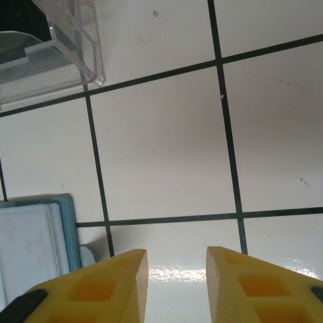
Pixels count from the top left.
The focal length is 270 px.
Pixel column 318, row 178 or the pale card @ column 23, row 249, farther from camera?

Seen from the camera, of pixel column 318, row 178 and the pale card @ column 23, row 249 the further one is the pale card @ column 23, row 249.

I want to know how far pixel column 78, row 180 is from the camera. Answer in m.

Pixel column 78, row 180 sits 0.212 metres from the camera.

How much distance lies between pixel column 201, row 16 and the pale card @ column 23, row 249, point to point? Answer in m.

The straight-line distance between pixel column 201, row 16 and the pale card @ column 23, row 249 is 0.226 metres.

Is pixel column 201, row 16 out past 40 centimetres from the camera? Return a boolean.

false

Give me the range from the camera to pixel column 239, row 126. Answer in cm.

The camera sees pixel column 239, row 126 at a depth of 16.8 centimetres.

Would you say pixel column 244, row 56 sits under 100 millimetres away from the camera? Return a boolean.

false

